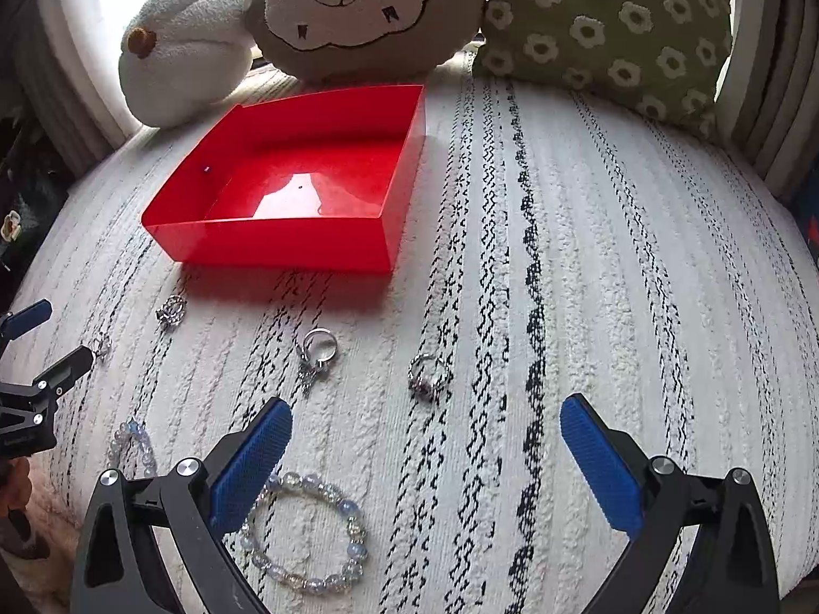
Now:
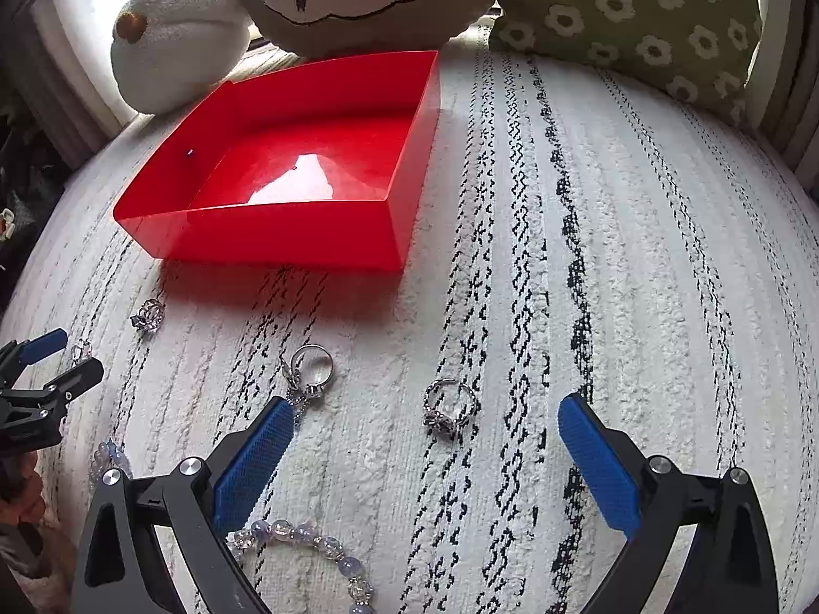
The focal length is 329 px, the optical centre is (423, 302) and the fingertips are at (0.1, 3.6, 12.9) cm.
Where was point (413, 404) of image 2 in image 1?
[399, 375]
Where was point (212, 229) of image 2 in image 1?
[231, 238]
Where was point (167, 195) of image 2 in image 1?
[186, 207]
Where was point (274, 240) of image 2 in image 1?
[288, 247]
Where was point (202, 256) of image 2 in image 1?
[221, 260]
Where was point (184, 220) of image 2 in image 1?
[203, 229]
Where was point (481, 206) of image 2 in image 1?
[456, 220]
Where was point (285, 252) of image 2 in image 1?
[296, 258]
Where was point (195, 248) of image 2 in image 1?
[214, 253]
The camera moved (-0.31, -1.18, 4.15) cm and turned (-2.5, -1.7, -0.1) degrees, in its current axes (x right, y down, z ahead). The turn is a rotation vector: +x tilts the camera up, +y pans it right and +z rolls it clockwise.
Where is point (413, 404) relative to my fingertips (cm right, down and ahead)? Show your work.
Match in image 1: (399, 375)
Lens distortion: small
Without the rotation = (399, 375) rotated by (2.5, 1.7, 0.1) degrees = (409, 360)
Shift in y = 360 - 404 = -44 px
Pixels from centre = 360 - 302 = 58 px
Depth = (focal length * move down - pixels from centre * move ahead) / shift = (329 * (-1.18) - 58 * 4.15) / (-44) = (-388.22 - 240.7) / (-44) = -628.92 / (-44) = 14.3 cm
Right of the camera: about -0.5 cm
Down from the camera: about 4.6 cm
From the fingertips = (right, down, depth) - fingertips = (-0.5, 4.6, 14.3) - (0.1, 3.6, 12.9) = (-0.6, 1.0, 1.4) cm
Would the fingertips close on that exact spot? maybe
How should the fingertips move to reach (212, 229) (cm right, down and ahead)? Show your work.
Match in image 1: (231, 238)
Lens distortion: too large to triangulate
Depth by eye: about 14.5 cm
Right of the camera: about -11.2 cm
Down from the camera: about -3.8 cm
From the fingertips = (right, down, depth) - fingertips = (-11.2, -3.8, 14.5) - (0.1, 3.6, 12.9) = (-11.3, -7.4, 1.6) cm
Would the fingertips close on that exact spot? no
